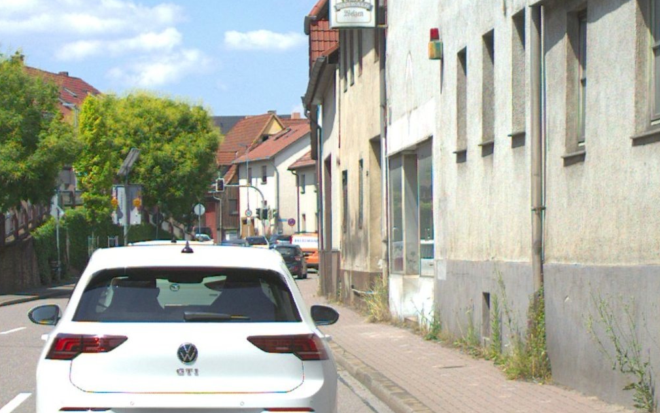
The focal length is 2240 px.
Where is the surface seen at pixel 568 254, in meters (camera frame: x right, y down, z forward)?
(2.10, 0.43, 19.83)

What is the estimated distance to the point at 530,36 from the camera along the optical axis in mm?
22642

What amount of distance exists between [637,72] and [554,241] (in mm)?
3359

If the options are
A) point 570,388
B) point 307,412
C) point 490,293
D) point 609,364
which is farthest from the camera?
point 490,293

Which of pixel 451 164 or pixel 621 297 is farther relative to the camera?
pixel 451 164

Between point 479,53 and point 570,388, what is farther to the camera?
point 479,53

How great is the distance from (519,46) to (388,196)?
15.8 meters

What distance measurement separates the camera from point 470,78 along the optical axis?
27513 millimetres

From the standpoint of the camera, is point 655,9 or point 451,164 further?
point 451,164

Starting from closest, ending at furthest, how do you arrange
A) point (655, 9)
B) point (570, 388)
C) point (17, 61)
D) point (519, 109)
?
point (655, 9)
point (570, 388)
point (519, 109)
point (17, 61)

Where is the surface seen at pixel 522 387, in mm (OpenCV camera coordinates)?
(1720, 1599, 19990)

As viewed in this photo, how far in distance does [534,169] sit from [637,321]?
578 cm

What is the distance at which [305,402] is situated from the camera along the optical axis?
12.2 metres

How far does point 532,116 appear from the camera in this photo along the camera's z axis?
2260cm

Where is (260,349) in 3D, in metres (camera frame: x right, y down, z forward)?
(-0.38, 0.77, 12.14)

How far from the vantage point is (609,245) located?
1775cm

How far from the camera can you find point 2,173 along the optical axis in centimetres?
6605

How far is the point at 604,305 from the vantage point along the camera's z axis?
1802 cm

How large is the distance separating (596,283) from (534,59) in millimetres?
4871

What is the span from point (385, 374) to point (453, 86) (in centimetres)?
686

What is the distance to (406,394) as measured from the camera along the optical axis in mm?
20157

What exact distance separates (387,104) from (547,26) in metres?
17.6

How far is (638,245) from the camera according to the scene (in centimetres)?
1674
